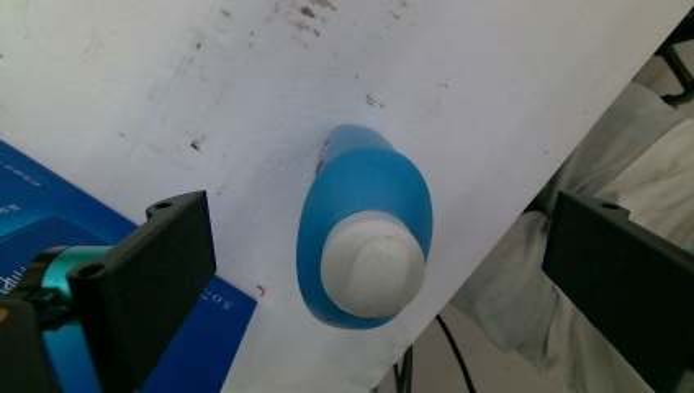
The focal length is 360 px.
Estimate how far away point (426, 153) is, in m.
0.293
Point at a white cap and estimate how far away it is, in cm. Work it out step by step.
Location: (372, 262)
Opposite edges: (321, 264), (424, 264)
Span in pixels = 424 − 321 = 103 px
True span ≈ 3.1 cm
Distance from the camera = focal length × true span ÷ span in pixels = 360 × 3.1 ÷ 103 = 10.8 cm
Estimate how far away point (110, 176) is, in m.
0.289
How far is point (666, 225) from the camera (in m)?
0.382
